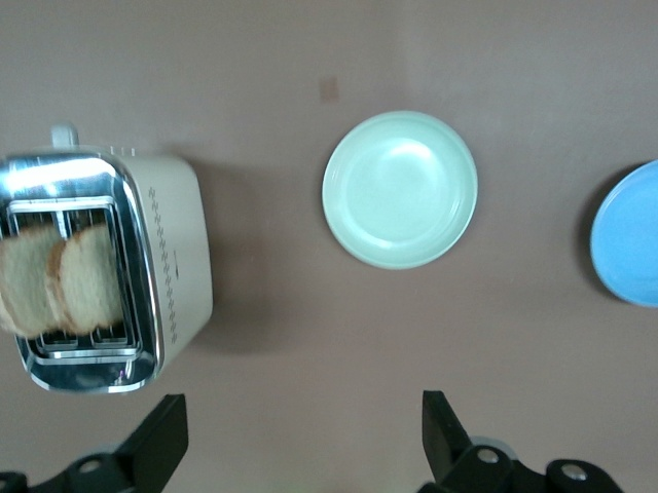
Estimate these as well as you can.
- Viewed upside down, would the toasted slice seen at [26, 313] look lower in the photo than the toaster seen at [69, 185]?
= no
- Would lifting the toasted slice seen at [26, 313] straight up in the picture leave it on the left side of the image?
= yes
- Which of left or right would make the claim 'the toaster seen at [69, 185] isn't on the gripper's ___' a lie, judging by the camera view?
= left
